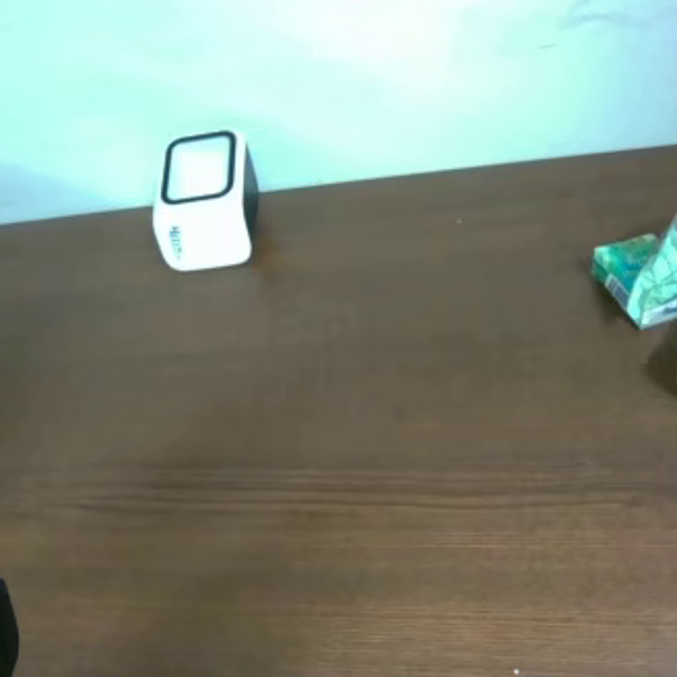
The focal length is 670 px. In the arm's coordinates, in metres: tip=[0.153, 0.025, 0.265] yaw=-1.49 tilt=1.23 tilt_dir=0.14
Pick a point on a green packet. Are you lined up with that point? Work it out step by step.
Green packet: pixel (655, 275)
Where the gripper would land, going straight down: below the image
Gap right in the image: about 0.178 m
Gap up in the image: about 0.337 m
Image right, in the arm's axes = (cos(yaw), sin(yaw)) = (cos(-1.49), sin(-1.49)) = (0.081, -0.997)
Image up, in the arm's axes = (-sin(yaw), cos(yaw)) = (0.997, 0.081)
Move = gap right * image right + gap up * image up = 0.178 * (0.081, -0.997) + 0.337 * (0.997, 0.081) = (0.350, -0.150) m
Goal = tip + move = (0.153, 0.025) + (0.350, -0.150) = (0.503, -0.125) m
Distance to move = sqrt(0.350^2 + (-0.150)^2) = 0.381 m
Lined up (within 0.02 m)? 0.381 >= 0.02, so no
